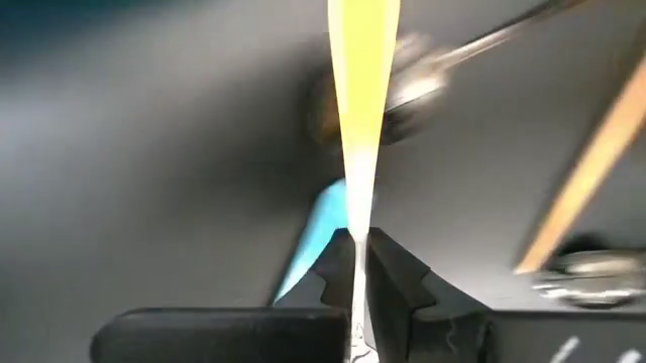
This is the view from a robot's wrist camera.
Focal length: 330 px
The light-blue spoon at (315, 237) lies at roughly 14.4 cm from the camera.
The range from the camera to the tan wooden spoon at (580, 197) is 17.0 cm.
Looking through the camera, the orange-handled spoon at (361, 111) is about 9.2 cm away.
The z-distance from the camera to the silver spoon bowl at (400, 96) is 14.0 cm.
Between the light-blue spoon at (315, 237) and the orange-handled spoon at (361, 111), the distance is 6.9 cm.
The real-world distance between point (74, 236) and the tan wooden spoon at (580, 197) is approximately 24.1 cm.
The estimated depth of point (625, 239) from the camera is 18.4 cm.
